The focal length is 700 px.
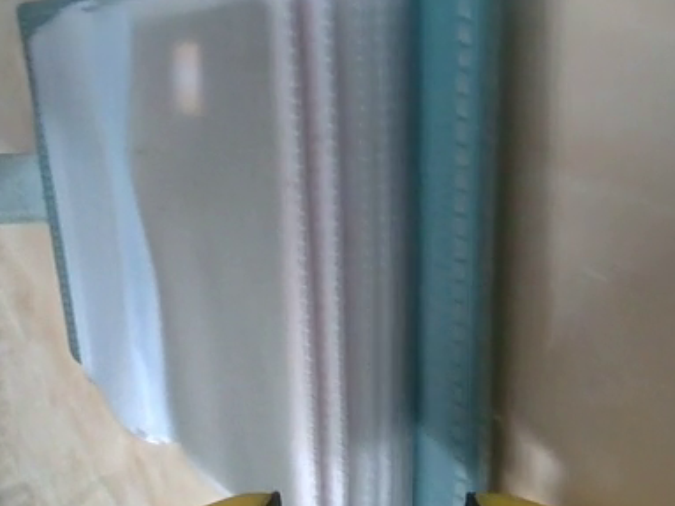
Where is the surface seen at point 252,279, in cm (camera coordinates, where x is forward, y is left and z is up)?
(10.8, 1.3, -0.4)

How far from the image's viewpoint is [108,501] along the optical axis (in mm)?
236

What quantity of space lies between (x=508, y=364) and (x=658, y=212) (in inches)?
1.23

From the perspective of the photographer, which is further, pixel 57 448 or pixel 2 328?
pixel 2 328

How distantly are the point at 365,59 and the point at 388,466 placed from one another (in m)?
0.058

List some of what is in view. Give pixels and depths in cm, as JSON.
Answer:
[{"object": "stacked sleeves", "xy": [337, 240], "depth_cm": 9.3}, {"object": "teal cover", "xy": [450, 187], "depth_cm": 8.9}]

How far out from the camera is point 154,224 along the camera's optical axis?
0.444 ft

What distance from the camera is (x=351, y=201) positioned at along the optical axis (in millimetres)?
92

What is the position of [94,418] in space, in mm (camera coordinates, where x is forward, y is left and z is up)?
(232, 80, -55)

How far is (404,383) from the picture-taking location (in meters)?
0.098

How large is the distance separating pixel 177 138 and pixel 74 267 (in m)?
0.084

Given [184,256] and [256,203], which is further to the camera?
[184,256]

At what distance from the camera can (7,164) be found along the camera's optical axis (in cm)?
20.7

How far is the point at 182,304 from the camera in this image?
0.431 feet

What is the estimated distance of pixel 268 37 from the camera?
0.092m

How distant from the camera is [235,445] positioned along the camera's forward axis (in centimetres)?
12.3

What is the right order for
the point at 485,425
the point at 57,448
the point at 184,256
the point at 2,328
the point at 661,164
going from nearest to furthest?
the point at 661,164 < the point at 485,425 < the point at 184,256 < the point at 57,448 < the point at 2,328
